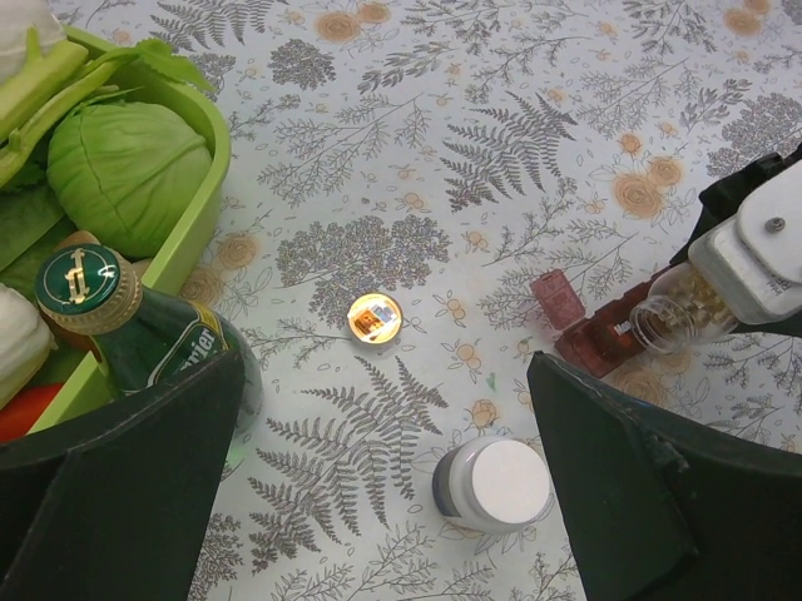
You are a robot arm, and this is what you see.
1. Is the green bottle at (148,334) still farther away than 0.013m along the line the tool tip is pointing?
yes
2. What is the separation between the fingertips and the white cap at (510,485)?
around 12.3cm
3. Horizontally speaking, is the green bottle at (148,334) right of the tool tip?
no
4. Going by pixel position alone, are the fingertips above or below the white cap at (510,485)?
above
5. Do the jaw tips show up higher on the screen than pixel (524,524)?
yes
